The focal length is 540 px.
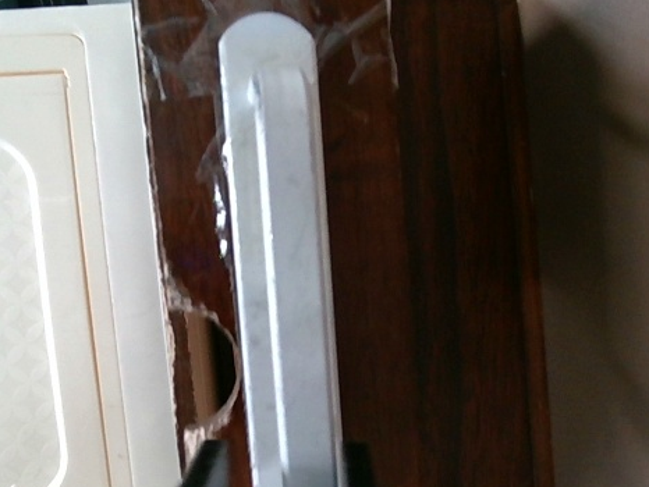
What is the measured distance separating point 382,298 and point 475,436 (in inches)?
6.41

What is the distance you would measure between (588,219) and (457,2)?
138 millimetres

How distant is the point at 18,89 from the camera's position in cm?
28.4

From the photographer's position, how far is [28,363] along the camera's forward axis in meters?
0.29

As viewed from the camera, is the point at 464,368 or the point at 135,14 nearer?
the point at 135,14

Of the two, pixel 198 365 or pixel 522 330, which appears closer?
pixel 198 365

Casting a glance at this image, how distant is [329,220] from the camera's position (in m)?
0.16

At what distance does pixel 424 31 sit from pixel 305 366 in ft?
0.74

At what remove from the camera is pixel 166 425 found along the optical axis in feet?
0.96

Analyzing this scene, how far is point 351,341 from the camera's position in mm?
186

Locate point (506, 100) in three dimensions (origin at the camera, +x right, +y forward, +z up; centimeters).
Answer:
(10.1, 30.6, 7.9)

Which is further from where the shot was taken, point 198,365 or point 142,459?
point 142,459

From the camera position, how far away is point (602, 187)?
0.821ft

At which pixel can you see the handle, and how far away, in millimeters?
(282,235), 136 millimeters

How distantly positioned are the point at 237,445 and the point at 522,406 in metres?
0.20

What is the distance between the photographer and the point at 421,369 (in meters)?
0.30

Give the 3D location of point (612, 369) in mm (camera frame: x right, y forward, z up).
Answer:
(136, 254, -60)

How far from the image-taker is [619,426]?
25.1 cm
